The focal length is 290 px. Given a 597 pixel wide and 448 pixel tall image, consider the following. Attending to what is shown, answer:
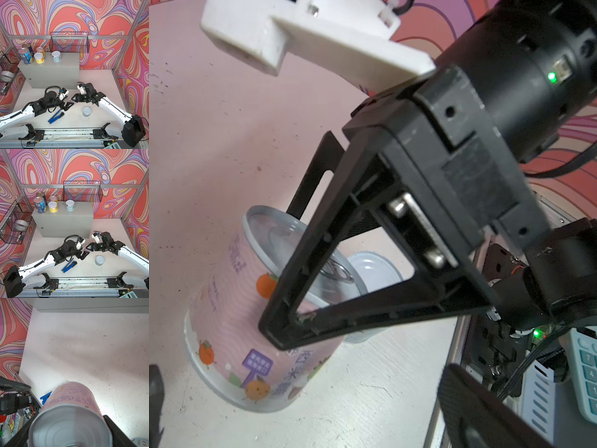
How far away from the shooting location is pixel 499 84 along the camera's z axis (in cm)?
11.9

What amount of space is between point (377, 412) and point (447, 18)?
568 millimetres

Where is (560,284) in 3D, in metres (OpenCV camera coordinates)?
(0.174, 0.054, 0.332)

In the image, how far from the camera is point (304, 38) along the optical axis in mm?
105

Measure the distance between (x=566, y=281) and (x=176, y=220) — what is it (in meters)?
0.41

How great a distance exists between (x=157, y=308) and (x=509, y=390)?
384 mm

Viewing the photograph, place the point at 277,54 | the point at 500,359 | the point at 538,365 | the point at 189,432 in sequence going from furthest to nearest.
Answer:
the point at 538,365, the point at 500,359, the point at 189,432, the point at 277,54

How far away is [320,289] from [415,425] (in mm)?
254

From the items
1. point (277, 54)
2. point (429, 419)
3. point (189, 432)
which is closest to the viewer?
point (277, 54)

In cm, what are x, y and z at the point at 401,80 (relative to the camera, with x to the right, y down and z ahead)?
(1.0, -5.2, 11.6)

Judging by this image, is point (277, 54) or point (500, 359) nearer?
point (277, 54)

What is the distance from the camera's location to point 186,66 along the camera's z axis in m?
0.41

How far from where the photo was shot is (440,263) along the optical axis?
99 mm

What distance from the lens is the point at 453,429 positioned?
0.10 meters

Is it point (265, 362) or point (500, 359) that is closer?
point (265, 362)

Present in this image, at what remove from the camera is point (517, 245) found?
0.364 feet

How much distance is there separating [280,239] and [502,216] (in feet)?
0.30

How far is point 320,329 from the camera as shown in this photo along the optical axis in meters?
0.11

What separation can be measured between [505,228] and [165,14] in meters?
0.66

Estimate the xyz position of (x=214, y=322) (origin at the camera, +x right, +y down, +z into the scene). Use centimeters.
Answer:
(-6.8, 4.0, 11.3)

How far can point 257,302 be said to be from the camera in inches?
4.30

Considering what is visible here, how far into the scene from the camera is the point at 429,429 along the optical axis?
0.32 meters

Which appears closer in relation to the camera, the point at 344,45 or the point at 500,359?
the point at 344,45
